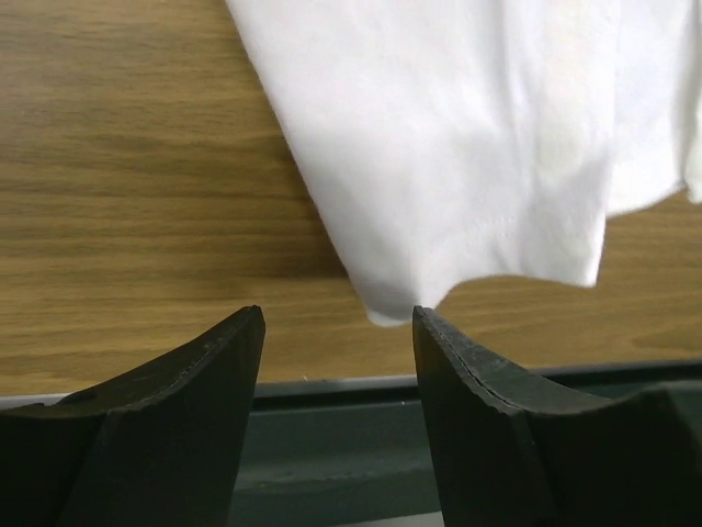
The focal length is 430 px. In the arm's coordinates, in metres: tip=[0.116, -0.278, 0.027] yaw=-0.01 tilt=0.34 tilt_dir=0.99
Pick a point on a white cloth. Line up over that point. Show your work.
White cloth: at (468, 137)
Going straight down, the gripper lands at: (330, 287)
Offset right in the image ≈ 0.043 m
Offset up in the image ≈ 0.057 m
Image right, in the arm's axes = (cos(yaw), sin(yaw)) = (cos(-0.01), sin(-0.01)) = (1.000, -0.010)
Image up, in the arm's axes = (-sin(yaw), cos(yaw)) = (0.010, 1.000)
Move = offset right * image right + offset up * image up = 0.043 * (1.000, -0.010) + 0.057 * (0.010, 1.000) = (0.044, 0.057) m
Target = tip + move = (0.116, -0.278) + (0.044, 0.057) = (0.160, -0.221) m
Distance to move = sqrt(0.044^2 + 0.057^2) = 0.072 m
Lined up before the move (within 0.02 m)? 0.072 >= 0.02, so no
